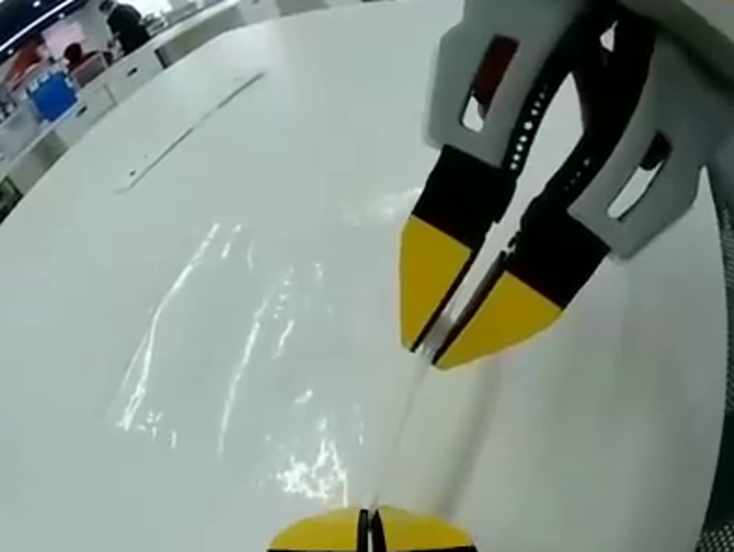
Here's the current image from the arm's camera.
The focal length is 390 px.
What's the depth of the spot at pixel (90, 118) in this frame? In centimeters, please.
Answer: It's roughly 174.8 centimeters from the lens.
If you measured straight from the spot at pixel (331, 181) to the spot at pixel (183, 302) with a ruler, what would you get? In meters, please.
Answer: They're about 0.143 meters apart.
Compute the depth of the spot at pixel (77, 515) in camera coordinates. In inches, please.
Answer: That's 6.4 inches.
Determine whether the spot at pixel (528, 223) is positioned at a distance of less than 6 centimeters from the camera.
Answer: no
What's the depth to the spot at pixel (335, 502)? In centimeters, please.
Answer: It's about 15.0 centimeters away.
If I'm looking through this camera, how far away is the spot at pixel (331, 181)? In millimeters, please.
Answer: It's about 301 millimeters away.
